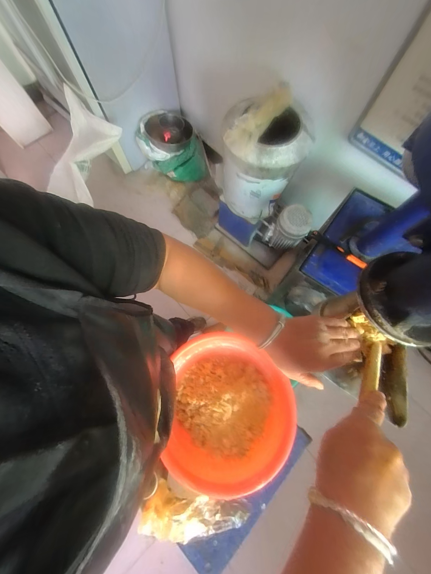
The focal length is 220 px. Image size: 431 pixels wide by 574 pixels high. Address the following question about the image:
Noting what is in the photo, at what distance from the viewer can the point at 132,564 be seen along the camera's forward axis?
1.146m

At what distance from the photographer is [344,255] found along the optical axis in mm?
738

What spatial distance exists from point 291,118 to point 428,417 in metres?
1.588

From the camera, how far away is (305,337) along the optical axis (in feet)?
1.044

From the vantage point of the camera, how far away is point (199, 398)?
77.4 centimetres

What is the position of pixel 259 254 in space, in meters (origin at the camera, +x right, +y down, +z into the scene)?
(0.309, -0.232, 1.536)

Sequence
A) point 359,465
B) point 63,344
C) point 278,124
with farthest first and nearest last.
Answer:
point 278,124
point 359,465
point 63,344

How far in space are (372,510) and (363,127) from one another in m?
1.089

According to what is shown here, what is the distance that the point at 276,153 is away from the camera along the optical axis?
0.794 meters

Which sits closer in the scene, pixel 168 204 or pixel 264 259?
pixel 264 259

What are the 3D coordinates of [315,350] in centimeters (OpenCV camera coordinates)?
(13.9, 8.8, 31.1)

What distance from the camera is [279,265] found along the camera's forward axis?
58.37 inches

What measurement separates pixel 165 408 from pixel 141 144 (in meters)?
1.772

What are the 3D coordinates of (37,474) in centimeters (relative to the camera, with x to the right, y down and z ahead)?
(-10.6, 11.1, 13.2)

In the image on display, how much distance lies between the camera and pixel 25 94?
71.36 inches

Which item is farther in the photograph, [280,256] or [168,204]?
[168,204]

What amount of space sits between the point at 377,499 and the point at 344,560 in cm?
5.4

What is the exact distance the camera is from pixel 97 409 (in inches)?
7.31

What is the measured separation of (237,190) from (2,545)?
1.108m

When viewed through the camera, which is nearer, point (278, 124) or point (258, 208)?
point (278, 124)

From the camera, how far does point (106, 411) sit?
0.633 feet

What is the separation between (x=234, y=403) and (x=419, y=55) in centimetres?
117.9

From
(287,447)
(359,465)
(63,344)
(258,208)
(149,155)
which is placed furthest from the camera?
(149,155)
